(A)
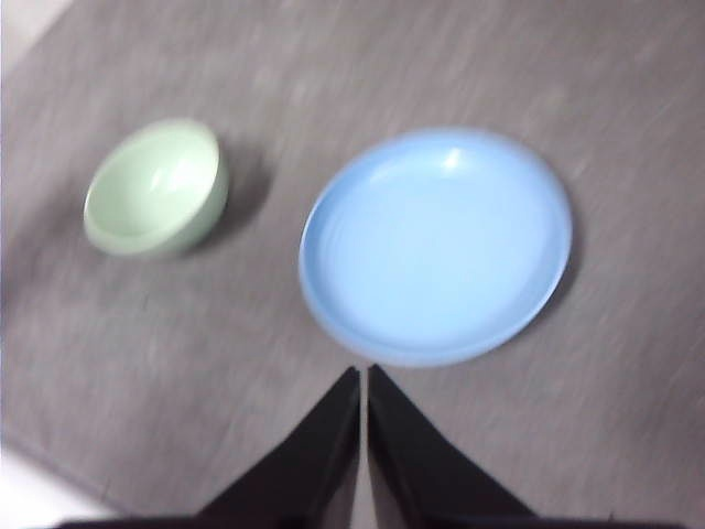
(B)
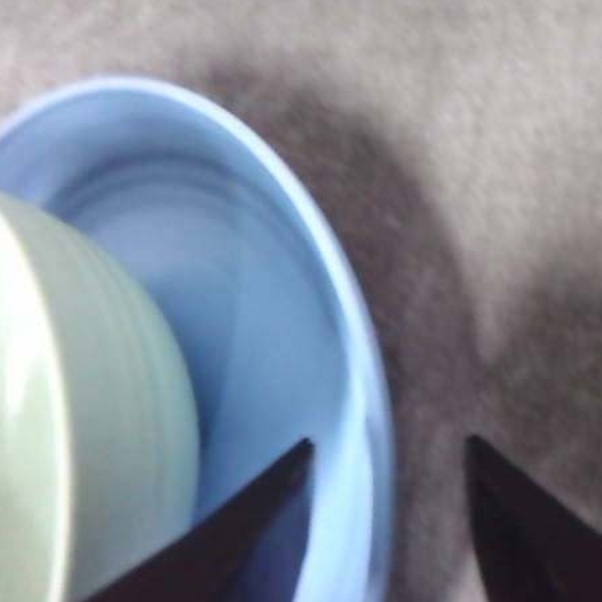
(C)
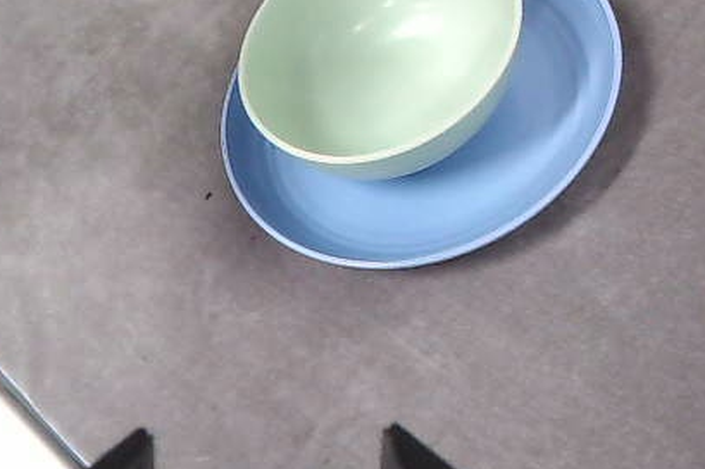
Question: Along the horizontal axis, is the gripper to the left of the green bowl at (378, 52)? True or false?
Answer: true

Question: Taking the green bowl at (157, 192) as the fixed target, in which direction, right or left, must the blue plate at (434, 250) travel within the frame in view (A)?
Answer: left

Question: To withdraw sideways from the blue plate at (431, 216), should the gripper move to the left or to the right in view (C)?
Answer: left

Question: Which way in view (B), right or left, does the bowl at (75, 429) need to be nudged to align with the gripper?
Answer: right

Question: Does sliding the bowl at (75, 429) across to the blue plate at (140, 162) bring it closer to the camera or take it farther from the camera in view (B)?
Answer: farther

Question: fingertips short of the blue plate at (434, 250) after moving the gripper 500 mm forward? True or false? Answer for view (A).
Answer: false

